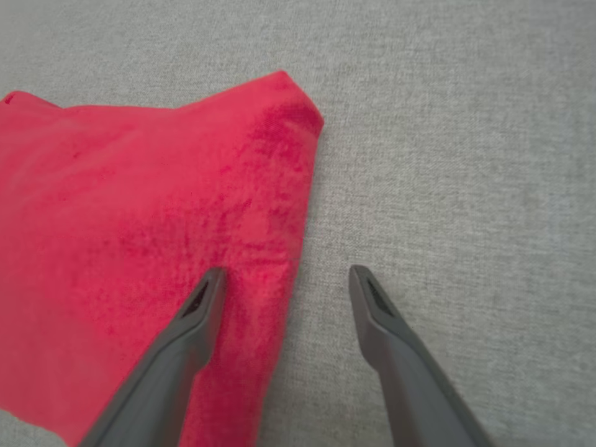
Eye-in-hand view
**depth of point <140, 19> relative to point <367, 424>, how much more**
4.5 inches.

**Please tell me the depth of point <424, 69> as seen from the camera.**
Somewhere near 5.3 inches.

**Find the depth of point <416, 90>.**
About 5.2 inches.

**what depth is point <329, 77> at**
Estimated at 5.7 inches.

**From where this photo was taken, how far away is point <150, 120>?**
Roughly 5.2 inches.

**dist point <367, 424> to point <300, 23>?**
Somewhere around 7.3 inches.

